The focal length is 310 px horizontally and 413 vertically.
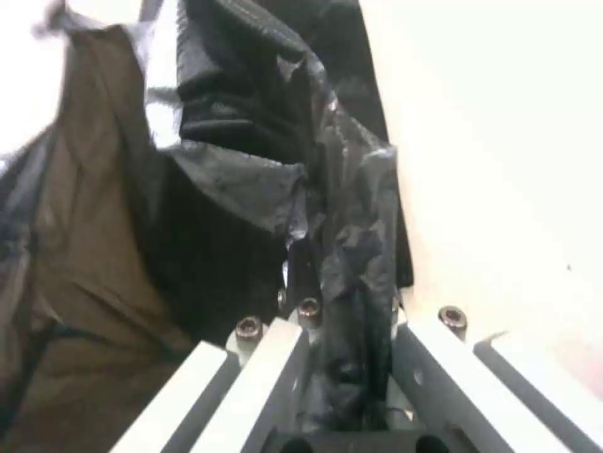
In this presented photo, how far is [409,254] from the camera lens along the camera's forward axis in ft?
1.156
